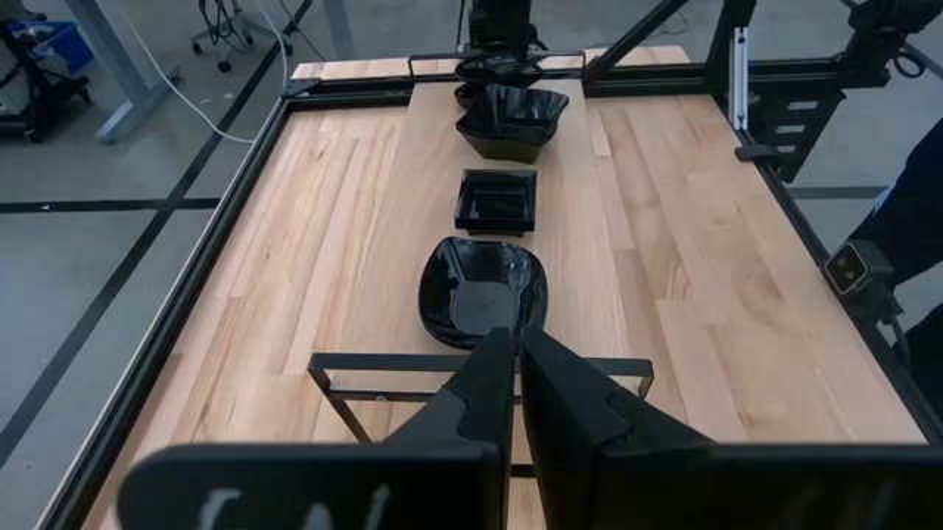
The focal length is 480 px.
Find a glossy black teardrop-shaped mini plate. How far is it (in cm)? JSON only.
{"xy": [482, 286], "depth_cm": 32.2}
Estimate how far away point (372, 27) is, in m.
3.059
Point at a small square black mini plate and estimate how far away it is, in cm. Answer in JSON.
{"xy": [495, 208], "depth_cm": 38.0}
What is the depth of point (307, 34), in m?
3.042
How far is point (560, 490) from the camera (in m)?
0.078
